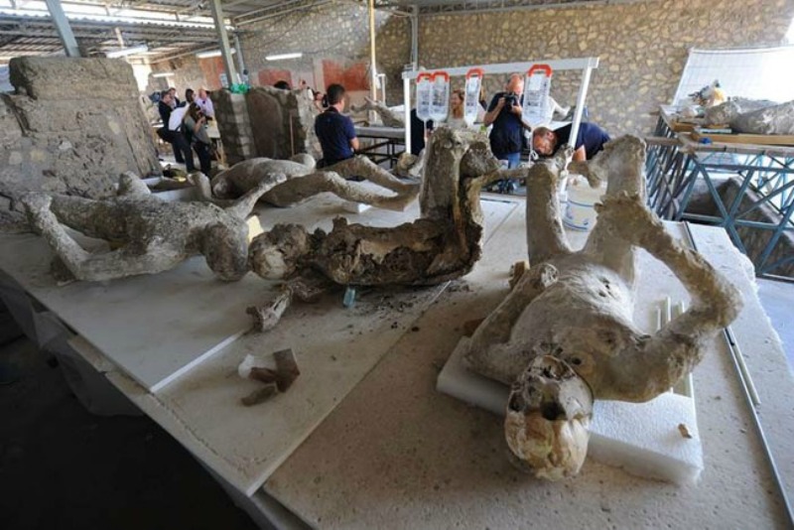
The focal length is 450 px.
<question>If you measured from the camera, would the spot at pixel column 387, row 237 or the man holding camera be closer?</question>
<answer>the spot at pixel column 387, row 237</answer>
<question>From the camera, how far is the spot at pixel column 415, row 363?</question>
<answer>approx. 1.29 metres</answer>
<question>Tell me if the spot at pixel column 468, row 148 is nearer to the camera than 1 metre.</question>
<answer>no</answer>
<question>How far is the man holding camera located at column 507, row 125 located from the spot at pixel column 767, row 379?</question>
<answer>approx. 2.17 metres</answer>
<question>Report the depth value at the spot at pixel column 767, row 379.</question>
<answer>approx. 1.19 metres</answer>
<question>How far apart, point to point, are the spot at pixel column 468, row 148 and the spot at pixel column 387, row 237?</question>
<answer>approx. 0.40 metres</answer>
